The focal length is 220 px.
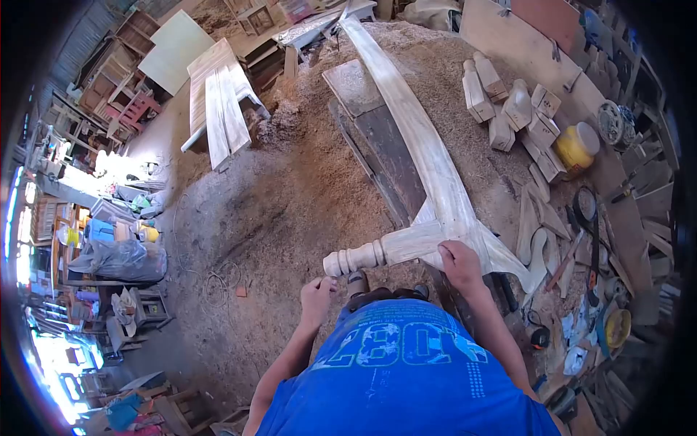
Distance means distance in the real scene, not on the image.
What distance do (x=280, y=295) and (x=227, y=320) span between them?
1.823 feet

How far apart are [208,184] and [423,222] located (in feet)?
6.283

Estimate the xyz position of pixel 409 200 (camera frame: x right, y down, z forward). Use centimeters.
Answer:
(18.4, -6.3, 64.7)

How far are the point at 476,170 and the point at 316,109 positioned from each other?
4.219 feet

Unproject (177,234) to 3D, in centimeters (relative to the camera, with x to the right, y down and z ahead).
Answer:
(-161.4, 12.7, 166.2)

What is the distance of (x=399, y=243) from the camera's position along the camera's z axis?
1.823 feet

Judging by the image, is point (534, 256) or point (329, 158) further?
point (329, 158)

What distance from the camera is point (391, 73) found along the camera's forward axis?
733 millimetres

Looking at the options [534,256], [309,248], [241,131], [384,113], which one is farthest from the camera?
[309,248]

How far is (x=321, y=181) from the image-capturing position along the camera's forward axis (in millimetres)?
1527

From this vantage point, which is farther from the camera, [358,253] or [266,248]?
[266,248]

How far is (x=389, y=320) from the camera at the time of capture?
0.315 meters

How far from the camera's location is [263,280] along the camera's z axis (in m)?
1.450

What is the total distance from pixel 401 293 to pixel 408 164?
1.654 feet

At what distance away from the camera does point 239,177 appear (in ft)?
5.519

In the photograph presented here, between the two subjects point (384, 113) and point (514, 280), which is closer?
point (514, 280)

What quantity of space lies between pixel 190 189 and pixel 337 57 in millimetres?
1771

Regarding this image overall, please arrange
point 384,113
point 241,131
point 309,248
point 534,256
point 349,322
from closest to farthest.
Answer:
point 349,322
point 534,256
point 384,113
point 241,131
point 309,248

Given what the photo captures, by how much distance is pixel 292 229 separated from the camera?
1.471 m

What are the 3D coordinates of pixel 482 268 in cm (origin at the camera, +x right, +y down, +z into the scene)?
(33.8, 11.8, 47.9)

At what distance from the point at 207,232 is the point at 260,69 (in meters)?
1.690

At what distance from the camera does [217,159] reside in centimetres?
87.1

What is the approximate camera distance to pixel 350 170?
1.460 metres
